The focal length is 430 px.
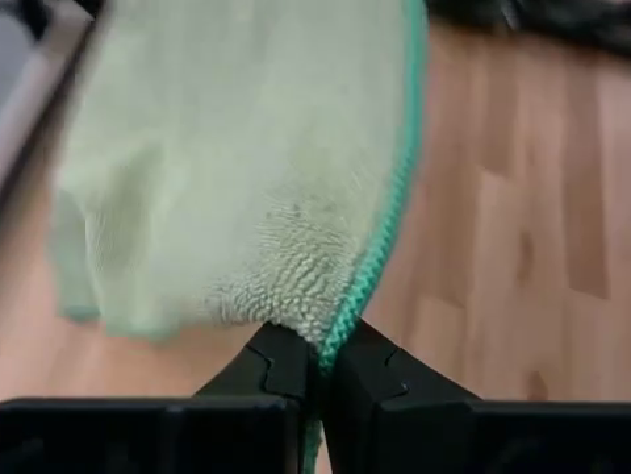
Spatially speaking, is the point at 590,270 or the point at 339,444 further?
the point at 590,270

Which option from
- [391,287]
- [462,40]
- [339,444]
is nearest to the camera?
[339,444]

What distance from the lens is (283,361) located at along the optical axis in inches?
2.67

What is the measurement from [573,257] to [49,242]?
469 millimetres

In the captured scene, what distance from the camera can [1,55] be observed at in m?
0.38

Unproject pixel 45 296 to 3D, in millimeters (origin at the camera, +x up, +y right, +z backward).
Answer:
(-47, -211, -313)

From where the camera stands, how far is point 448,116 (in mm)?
451

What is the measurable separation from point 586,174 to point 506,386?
0.792 ft

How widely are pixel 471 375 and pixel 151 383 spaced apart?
25.7 cm

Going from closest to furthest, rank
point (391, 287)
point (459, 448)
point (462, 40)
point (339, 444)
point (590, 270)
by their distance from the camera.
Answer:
point (459, 448), point (339, 444), point (391, 287), point (590, 270), point (462, 40)

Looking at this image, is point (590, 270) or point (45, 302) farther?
point (590, 270)

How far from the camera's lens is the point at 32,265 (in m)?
0.32

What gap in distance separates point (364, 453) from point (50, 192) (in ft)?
1.21

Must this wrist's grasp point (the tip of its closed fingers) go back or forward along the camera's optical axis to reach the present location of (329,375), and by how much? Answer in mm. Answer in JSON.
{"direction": "back", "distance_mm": 30}

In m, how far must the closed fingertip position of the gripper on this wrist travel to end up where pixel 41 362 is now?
0.29

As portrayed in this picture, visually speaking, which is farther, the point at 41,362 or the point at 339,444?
the point at 41,362

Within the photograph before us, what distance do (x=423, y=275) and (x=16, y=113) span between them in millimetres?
392

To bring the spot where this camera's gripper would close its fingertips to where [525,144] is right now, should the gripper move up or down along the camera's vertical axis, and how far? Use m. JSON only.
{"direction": "up", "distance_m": 0.116}

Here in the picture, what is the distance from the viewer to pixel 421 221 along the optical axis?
403 millimetres

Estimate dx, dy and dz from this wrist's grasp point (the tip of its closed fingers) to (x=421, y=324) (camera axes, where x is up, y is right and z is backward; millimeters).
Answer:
(-54, 88, -259)

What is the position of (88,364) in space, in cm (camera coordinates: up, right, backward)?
(-9.5, -17.1, -30.4)

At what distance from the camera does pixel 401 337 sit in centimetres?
36.1

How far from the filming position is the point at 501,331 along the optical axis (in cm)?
38.2

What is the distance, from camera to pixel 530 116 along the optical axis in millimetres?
472

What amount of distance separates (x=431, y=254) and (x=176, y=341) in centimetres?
23.3

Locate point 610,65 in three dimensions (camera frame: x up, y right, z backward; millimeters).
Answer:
(199, 340, -522)

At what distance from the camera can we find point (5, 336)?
0.30 meters
